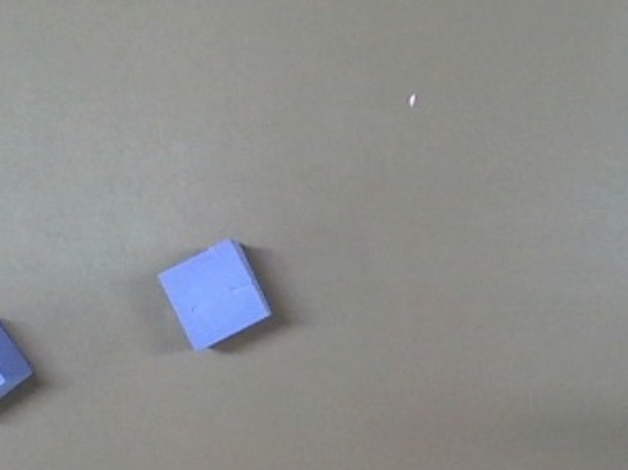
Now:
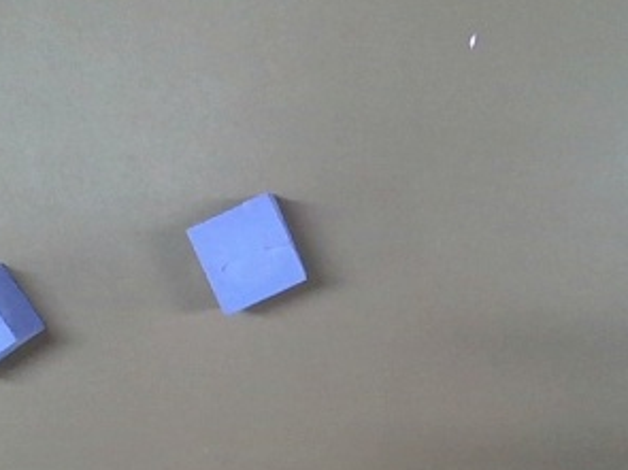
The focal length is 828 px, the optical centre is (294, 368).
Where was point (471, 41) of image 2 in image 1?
[411, 100]
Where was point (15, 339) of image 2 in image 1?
[5, 380]
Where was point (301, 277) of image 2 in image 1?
[264, 314]
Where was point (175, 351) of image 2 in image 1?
[154, 390]
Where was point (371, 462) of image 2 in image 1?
out of view
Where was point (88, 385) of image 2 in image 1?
[73, 425]
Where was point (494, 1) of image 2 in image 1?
[430, 64]
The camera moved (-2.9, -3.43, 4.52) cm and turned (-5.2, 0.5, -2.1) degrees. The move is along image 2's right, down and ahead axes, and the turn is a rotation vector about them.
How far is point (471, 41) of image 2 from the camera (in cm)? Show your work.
Same point in image 1: (411, 100)
Lens distortion: small
Without the rotation = (411, 100) rotated by (5.2, -0.5, 2.1) degrees = (419, 19)
Shift in x = 419 - 471 = -52 px
Pixels from centre = 419 - 294 = 125 px
Depth = (focal length * move right - pixels from centre * move ahead) / shift = (828 * (-2.9) - 125 * 4.52) / (-52) = (-2401.2 - 565) / (-52) = -2966.2 / (-52) = 57.0 cm
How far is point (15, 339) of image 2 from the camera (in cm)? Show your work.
Same point in image 1: (5, 380)
Lens distortion: small
Without the rotation = (5, 380) rotated by (5.2, -0.5, 2.1) degrees = (-3, 294)
Shift in y = 294 - 339 = -45 px
Pixels from centre = 294 - 368 = -74 px
Depth = (focal length * move down - pixels from centre * move ahead) / shift = (828 * (-3.43) - (-74) * 4.52) / (-45) = (-2840.04 - (-334.48)) / (-45) = -2505.56 / (-45) = 55.7 cm
